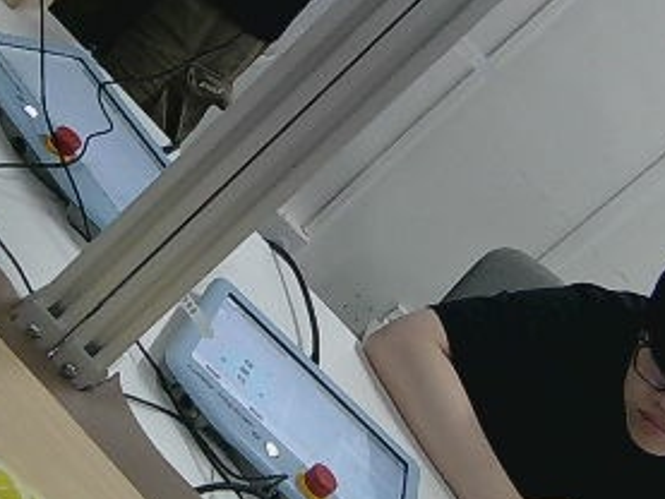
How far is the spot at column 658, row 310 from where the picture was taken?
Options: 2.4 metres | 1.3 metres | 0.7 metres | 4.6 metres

1.3 metres

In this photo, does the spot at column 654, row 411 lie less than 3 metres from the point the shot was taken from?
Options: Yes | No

Yes

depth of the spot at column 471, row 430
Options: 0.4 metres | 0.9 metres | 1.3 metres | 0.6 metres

1.3 metres

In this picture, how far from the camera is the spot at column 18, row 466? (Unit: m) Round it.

0.6 metres.

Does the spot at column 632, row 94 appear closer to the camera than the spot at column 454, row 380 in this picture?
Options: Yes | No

No

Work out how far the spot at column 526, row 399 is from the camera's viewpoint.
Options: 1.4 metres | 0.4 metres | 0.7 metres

1.4 metres

